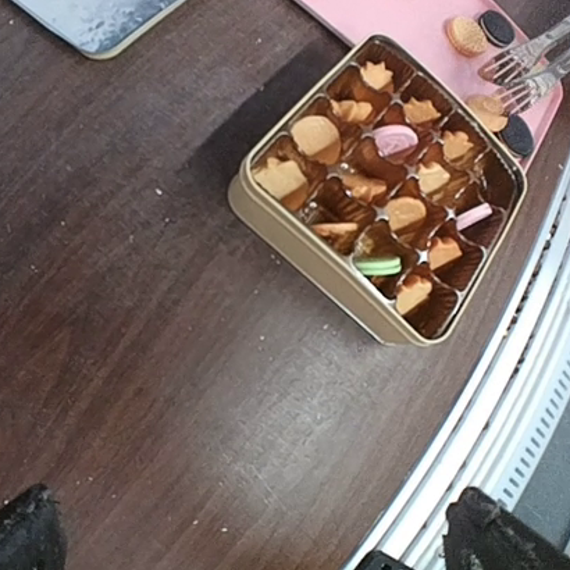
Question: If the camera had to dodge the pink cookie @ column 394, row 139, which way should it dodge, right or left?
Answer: Left.

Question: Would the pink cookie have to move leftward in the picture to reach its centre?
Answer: Yes.

